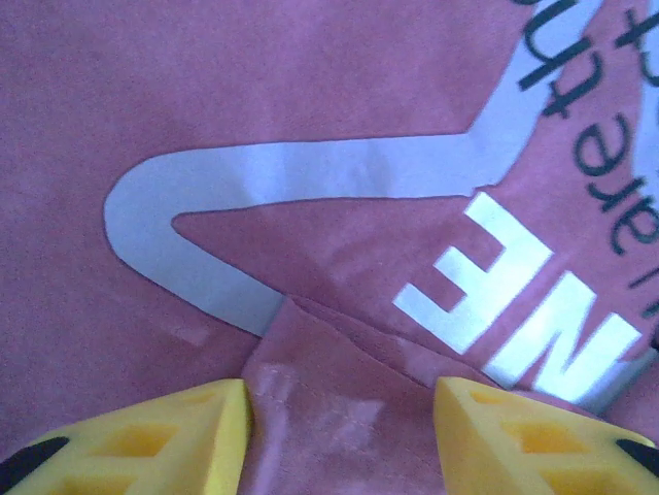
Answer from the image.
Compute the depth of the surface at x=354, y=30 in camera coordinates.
roughly 7.6 cm
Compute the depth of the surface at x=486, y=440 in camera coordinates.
roughly 6.4 cm
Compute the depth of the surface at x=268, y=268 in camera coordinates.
roughly 8.5 cm
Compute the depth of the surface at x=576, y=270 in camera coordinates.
roughly 9.5 cm
